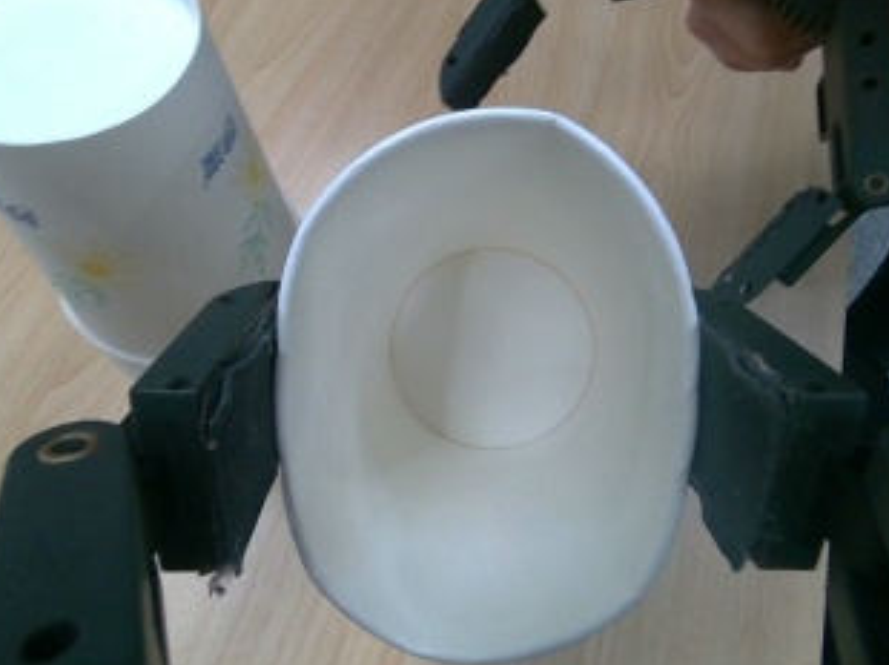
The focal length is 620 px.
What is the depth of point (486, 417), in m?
0.115
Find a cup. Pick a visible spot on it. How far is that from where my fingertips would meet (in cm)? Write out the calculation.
Where the fingertips would meet: pixel (485, 346), depth ≈ 11.2 cm
Cup: pixel (488, 408), depth ≈ 11.5 cm
Ahead = object depth - fingertip depth = 11.5 - 11.2 = 0.3 cm
Right of the fingertips ≈ 0.1 cm
Down from the fingertips ≈ 1.1 cm
Total distance = sqrt(ahead^2 + right^2 + down^2) = sqrt(0.3^2 + 0.1^2 + 1.1^2) = 1.1 cm
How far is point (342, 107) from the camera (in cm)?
33.7
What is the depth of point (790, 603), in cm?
25.0
